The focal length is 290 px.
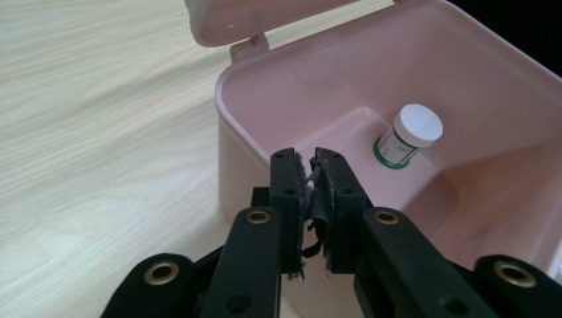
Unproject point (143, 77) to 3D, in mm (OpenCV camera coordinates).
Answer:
(-137, -82, 286)

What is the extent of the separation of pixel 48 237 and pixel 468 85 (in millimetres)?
341

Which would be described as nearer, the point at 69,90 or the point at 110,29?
the point at 69,90

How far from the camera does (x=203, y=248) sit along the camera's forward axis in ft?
0.701

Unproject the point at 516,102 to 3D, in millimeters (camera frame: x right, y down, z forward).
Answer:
(181, -44, 220)

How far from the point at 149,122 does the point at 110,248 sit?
4.44 inches

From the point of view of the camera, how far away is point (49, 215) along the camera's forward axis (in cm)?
20.4

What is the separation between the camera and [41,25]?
0.295 metres

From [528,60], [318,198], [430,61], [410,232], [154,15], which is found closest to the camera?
[410,232]

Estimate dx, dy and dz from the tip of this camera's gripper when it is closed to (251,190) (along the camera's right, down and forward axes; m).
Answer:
(-0.024, 0.008, 0.026)

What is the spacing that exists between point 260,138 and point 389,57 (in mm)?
147

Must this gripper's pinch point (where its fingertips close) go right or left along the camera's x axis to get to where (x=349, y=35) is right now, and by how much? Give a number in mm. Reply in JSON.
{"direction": "right", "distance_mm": 37}

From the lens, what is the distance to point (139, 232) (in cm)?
21.0

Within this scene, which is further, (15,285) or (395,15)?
(395,15)

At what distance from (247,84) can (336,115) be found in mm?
162

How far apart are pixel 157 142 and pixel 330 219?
21.3cm

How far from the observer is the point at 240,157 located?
121 mm

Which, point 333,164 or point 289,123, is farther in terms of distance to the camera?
point 289,123

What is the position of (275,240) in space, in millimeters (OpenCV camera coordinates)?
(-1, 18, 63)

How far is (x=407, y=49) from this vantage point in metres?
0.258

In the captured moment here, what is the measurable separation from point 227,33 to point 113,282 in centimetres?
17.5

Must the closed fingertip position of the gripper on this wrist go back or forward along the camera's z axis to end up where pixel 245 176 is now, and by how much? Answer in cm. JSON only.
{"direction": "forward", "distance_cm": 2.1}

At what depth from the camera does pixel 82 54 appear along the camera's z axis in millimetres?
285

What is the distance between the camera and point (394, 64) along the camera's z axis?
0.271 metres

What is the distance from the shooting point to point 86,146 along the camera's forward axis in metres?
0.236

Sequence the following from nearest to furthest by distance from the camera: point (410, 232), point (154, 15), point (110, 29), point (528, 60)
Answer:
point (410, 232), point (528, 60), point (110, 29), point (154, 15)

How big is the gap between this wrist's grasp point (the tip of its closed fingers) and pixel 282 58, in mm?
82
